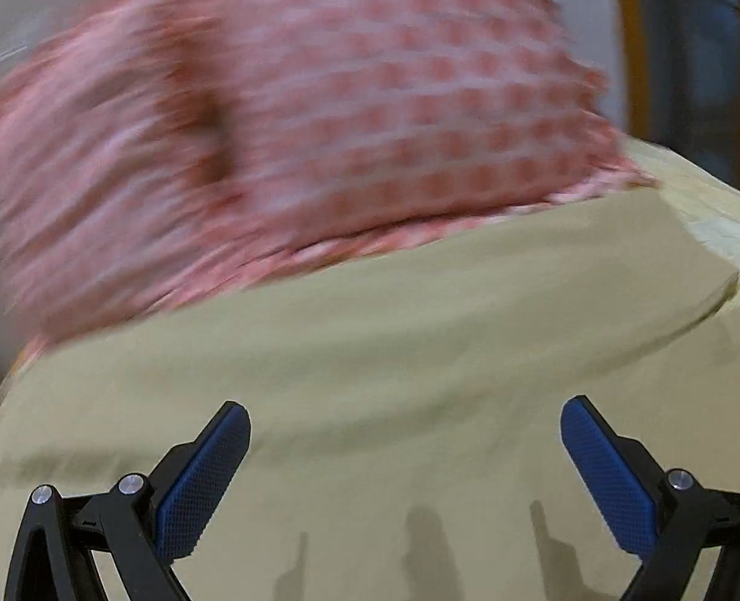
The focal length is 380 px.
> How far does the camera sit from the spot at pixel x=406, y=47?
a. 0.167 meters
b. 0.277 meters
b. 0.277 meters
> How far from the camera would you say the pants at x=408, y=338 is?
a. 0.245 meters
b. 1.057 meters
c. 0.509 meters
a. 0.245 meters
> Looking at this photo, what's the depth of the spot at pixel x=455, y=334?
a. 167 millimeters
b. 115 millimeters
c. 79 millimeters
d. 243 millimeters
d. 243 millimeters
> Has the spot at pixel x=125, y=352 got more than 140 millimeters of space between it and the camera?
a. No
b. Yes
b. Yes
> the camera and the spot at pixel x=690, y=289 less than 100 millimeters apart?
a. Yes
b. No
b. No
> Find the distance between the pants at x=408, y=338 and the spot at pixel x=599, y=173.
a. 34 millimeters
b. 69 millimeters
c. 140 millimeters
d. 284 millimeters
d. 284 millimeters
